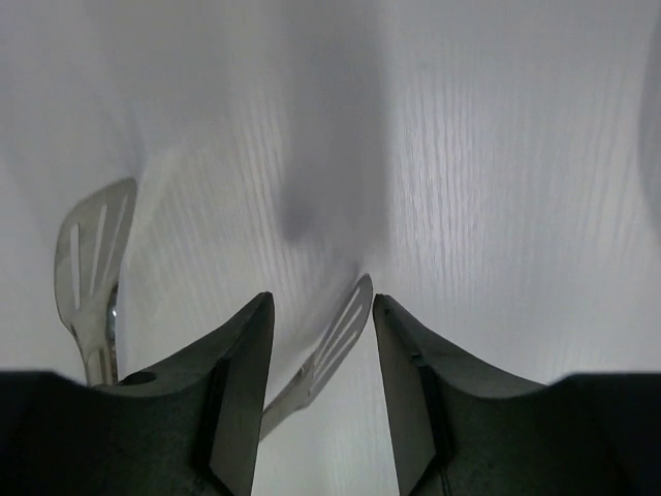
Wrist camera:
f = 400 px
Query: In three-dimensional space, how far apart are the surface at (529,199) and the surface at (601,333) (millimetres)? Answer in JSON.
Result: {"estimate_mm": 80}
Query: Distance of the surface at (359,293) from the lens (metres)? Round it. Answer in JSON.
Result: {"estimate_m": 0.18}
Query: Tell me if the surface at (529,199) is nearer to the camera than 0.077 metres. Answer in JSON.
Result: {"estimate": false}
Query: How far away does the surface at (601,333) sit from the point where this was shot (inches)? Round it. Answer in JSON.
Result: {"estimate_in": 7}
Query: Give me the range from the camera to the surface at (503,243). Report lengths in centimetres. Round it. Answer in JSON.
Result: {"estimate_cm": 16}
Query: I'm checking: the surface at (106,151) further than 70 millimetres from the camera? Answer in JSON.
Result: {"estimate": true}
